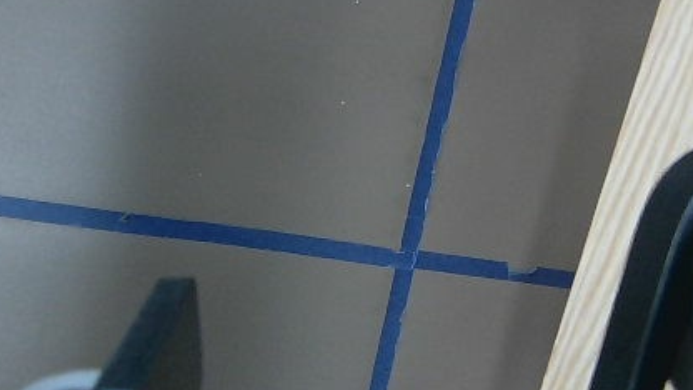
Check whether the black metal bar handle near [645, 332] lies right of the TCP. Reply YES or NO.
YES
